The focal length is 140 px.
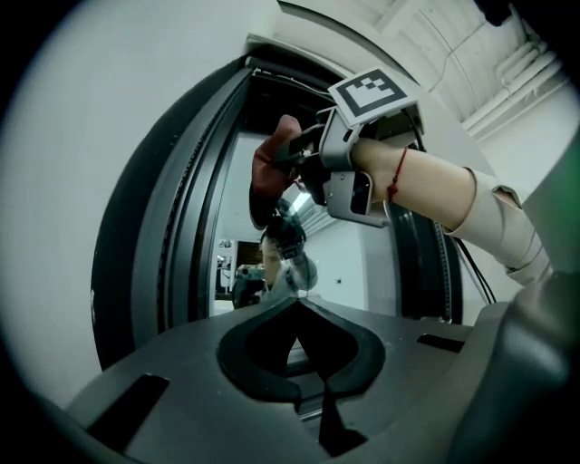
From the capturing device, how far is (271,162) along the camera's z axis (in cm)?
19.7

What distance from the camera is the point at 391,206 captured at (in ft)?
1.74

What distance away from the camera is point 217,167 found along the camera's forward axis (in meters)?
0.25

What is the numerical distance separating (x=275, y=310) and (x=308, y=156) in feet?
0.50

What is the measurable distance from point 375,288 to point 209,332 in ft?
2.41

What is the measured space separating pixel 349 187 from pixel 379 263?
618 mm

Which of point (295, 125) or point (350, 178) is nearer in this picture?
point (350, 178)

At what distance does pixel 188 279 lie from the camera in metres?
0.16

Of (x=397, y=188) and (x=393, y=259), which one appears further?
(x=393, y=259)

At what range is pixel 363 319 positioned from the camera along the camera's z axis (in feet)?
0.20

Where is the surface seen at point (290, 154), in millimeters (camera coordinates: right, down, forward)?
(-4, -98, 159)

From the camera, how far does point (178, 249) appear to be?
13.2 cm

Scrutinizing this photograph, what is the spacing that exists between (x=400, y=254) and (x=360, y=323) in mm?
579

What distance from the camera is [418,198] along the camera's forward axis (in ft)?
0.31

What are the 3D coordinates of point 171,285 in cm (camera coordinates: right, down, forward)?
(-13.0, 5.8, 11.2)

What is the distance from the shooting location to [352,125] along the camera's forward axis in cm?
9.0

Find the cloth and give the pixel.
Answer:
(268,172)

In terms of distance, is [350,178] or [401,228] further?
[401,228]
